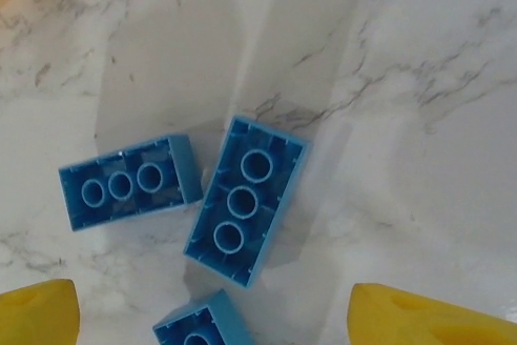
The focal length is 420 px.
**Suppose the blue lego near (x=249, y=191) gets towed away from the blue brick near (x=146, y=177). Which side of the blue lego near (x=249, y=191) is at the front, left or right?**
right

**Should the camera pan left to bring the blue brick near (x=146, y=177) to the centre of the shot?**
yes

